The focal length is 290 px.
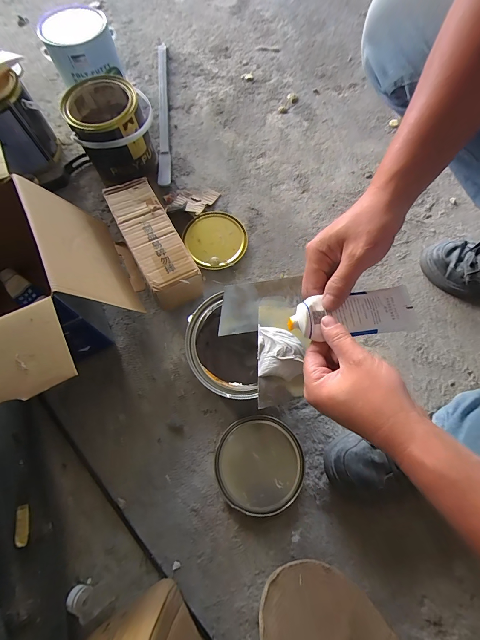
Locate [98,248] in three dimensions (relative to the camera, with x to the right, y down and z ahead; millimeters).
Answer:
(-269, -136, 546)

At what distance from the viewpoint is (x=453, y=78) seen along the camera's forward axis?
0.252 m

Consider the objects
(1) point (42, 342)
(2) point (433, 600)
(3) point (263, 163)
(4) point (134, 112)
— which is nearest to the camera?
(1) point (42, 342)

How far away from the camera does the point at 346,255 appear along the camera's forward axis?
0.282 m

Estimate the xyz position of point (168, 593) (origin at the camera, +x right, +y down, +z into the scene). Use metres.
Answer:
(-0.099, 0.378, 0.397)

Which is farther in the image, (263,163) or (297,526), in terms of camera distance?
(263,163)

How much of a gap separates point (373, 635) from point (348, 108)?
3.512ft

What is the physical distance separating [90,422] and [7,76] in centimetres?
71.8

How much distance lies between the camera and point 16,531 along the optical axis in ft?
1.448

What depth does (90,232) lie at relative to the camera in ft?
1.811

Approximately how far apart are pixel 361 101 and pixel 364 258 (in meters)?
0.805

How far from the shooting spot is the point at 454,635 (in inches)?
16.39

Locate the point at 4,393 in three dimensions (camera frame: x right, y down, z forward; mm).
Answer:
(-270, 85, 329)

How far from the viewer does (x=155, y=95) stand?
32.98 inches

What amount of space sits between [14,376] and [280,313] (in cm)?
34.1

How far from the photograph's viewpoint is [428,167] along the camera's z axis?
0.928ft

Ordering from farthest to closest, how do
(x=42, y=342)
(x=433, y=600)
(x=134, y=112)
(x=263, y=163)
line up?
(x=263, y=163), (x=134, y=112), (x=433, y=600), (x=42, y=342)

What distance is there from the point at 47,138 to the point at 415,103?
80.4 centimetres

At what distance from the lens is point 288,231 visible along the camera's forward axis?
65.3cm

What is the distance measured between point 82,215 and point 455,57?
58.6 cm

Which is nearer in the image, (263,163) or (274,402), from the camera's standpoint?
(274,402)

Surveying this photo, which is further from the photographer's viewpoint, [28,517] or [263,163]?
[263,163]

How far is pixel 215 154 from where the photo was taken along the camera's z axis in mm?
749
